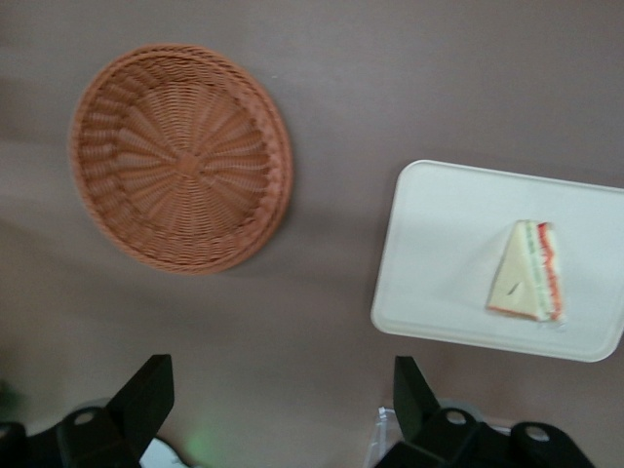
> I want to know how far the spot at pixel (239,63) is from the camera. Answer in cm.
49.9 cm
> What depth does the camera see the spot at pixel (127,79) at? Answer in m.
0.475 m
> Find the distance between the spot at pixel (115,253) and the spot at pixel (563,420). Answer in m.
0.771 m
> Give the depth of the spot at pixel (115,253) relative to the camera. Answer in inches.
22.9 in
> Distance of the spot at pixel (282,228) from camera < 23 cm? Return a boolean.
false
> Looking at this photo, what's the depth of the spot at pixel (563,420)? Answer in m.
0.621 m
